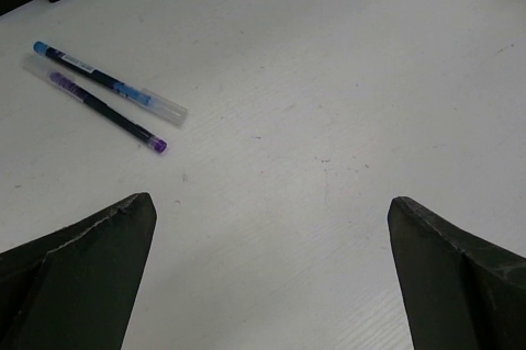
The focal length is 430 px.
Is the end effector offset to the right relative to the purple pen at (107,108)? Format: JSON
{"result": true}
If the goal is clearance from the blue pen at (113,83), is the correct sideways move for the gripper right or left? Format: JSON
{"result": "right"}
